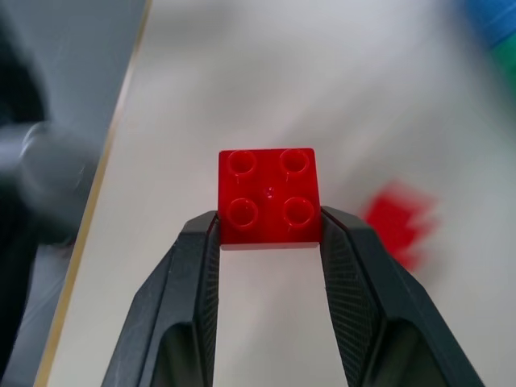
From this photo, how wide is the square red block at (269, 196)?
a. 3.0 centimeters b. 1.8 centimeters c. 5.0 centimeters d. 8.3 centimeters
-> a
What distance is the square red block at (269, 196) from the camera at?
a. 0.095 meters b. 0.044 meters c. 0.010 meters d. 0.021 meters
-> a
